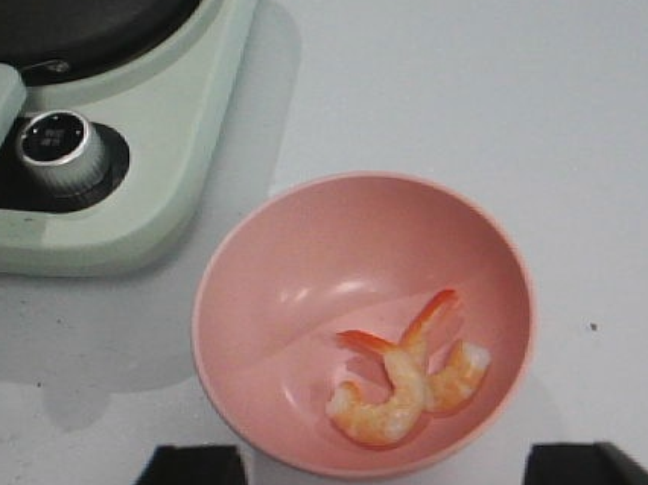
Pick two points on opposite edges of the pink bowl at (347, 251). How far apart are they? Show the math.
Physical size: about 13.2 cm
Edges: (192, 325), (533, 325)
Apparent size = 533 - 192 = 341 px
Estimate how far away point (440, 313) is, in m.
0.335
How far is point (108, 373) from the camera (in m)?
0.351
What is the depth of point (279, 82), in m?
0.436
